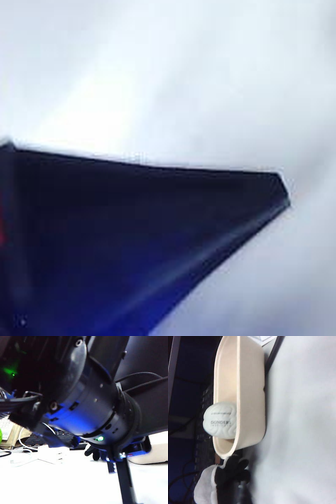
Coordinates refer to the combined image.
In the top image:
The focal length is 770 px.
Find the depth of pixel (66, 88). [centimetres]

38.0

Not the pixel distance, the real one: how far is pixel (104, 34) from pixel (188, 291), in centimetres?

17.4

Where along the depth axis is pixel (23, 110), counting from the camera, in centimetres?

38.9

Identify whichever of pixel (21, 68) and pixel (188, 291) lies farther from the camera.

pixel (21, 68)

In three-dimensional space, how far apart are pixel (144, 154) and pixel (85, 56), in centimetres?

6.4

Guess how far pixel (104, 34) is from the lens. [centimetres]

37.8

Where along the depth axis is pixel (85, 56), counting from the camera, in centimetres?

38.0

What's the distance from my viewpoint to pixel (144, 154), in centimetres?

35.1

